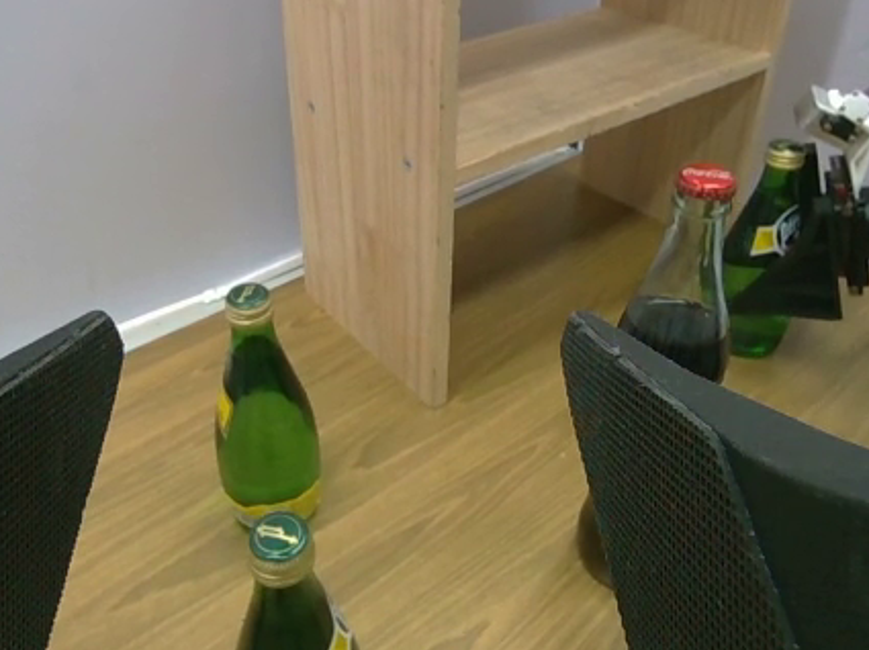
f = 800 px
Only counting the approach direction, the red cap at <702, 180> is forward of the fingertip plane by 18cm.
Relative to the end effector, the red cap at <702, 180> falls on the right.
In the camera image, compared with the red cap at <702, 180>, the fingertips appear lower.
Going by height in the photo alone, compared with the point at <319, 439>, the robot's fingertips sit higher.
